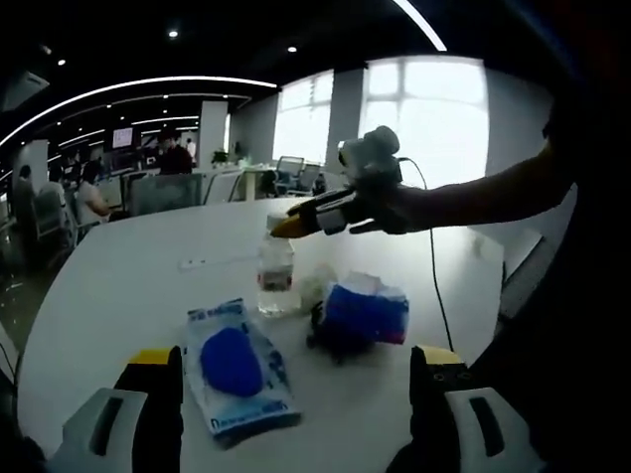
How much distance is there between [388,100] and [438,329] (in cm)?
265.1

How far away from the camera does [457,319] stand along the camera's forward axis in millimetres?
338

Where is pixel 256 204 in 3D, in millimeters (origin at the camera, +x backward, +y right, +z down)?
(-896, -256, -143)

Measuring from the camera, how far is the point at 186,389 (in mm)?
179

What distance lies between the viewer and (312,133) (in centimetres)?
332.8

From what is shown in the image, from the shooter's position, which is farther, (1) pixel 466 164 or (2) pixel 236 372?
(1) pixel 466 164

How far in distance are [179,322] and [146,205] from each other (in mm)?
1020

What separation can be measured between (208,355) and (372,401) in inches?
8.96

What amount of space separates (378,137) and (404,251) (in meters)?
0.440

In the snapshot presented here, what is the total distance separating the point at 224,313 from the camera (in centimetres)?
29.9

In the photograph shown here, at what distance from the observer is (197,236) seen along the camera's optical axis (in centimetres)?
57.8

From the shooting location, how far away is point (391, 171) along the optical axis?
0.243 metres

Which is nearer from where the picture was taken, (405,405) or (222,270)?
(405,405)

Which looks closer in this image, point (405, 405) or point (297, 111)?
point (405, 405)

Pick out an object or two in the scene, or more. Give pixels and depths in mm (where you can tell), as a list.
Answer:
- white round table (118, 286)
- white power strip (213, 261): 461 mm
- clear water bottle (275, 279)
- blue tissue pack (366, 311): 295 mm
- blue disc (233, 363): 224 mm

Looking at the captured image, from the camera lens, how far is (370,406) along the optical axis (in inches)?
7.54

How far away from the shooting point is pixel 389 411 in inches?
7.19

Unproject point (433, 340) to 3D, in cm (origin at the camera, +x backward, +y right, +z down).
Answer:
(-29.3, 20.9, 17.6)
